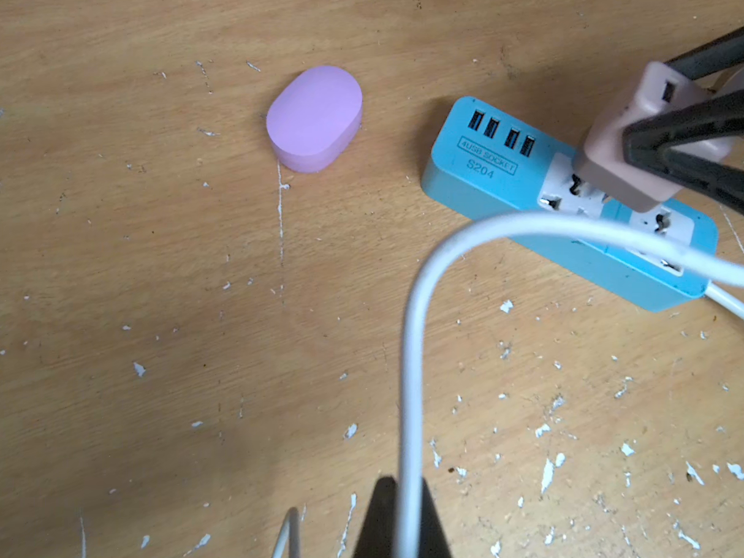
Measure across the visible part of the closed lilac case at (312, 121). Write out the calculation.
Real size ≈ 6.1 cm
Opposite edges: (278, 159), (353, 76)
Size in the image = √((353 − 278)² + (159 − 76)²) = 112 px
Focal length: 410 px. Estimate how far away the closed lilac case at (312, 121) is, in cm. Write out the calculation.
Distance from the camera = focal length × real size / size in the image = 410 × 6.1 / 112 = 22.3 cm
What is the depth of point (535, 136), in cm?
22.6
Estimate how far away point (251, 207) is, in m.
0.230
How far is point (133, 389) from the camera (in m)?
0.197
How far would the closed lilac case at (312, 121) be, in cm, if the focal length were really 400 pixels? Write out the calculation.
Distance from the camera = focal length × real size / size in the image = 400 × 6.1 / 112 = 21.8 cm
